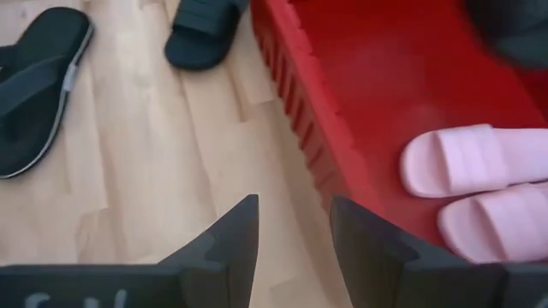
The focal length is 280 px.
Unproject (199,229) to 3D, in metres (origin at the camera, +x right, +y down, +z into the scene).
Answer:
(-0.101, 0.104, 0.388)

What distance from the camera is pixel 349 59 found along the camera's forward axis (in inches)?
18.64

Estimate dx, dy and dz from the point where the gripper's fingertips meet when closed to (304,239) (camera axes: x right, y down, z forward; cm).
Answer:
(3.6, 10.2, 29.0)

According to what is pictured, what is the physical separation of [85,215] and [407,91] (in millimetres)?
524

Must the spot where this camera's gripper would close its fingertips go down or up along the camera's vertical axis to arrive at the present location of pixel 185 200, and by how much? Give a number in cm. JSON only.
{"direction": "down", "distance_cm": 4.7}

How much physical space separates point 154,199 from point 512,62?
440 millimetres

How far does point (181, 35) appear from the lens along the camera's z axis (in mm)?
444

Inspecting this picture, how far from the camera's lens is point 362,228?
7.7 cm

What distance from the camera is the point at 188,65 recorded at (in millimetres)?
446

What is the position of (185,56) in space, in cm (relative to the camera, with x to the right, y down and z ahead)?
(-13.9, -16.0, 44.4)

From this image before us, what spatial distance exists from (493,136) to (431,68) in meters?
0.15

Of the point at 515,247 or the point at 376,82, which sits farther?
the point at 376,82

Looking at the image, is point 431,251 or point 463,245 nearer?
point 431,251

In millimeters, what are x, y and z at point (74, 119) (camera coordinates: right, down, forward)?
(-301, -55, 417)

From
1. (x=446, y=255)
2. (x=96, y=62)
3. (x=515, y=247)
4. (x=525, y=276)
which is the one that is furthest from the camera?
(x=96, y=62)

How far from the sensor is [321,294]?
0.38m

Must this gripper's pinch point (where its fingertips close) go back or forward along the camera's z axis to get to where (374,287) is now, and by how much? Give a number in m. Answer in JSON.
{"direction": "back", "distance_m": 0.038}

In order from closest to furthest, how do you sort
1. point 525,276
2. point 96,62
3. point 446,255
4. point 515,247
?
1. point 525,276
2. point 446,255
3. point 515,247
4. point 96,62

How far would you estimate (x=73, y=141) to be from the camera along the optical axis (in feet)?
1.33

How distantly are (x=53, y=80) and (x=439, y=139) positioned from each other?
562mm

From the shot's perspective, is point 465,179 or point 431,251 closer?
point 431,251

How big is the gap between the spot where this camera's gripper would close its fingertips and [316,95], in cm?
15.5

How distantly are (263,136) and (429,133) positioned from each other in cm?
25.1

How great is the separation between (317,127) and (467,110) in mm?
353

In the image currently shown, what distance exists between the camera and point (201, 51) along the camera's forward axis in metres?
0.45

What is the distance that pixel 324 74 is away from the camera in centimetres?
46.3

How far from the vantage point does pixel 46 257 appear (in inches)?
14.11
